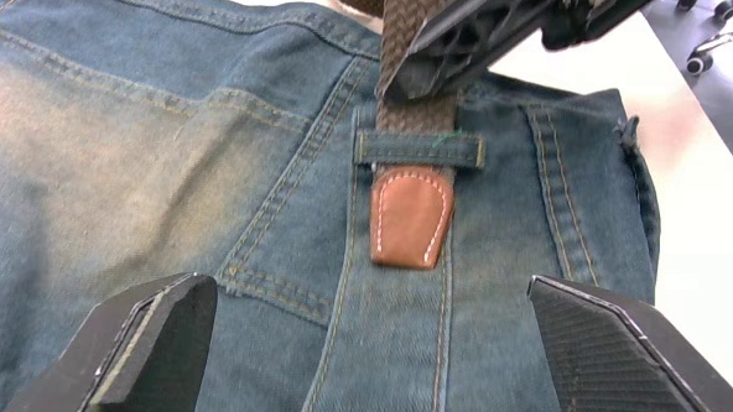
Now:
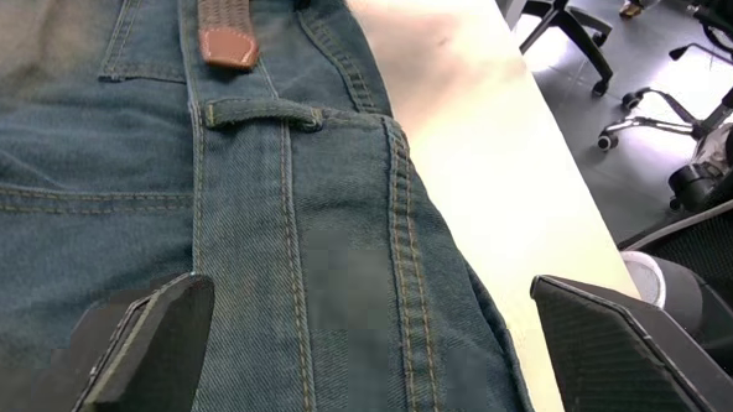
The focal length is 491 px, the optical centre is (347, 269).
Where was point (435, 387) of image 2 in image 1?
hidden
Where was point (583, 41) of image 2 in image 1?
out of view
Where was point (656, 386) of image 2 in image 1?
on the gripper
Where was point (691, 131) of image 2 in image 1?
out of view
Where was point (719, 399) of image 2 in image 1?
on the gripper
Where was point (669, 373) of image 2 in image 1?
on the gripper
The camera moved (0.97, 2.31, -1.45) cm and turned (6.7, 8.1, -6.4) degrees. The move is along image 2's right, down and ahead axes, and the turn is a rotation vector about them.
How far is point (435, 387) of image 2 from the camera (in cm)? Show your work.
In image 1: hidden, so can't triangulate
Estimated depth ~ 15.5 cm
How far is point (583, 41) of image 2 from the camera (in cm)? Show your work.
In image 1: out of view, so can't triangulate
Estimated depth ~ 120.2 cm
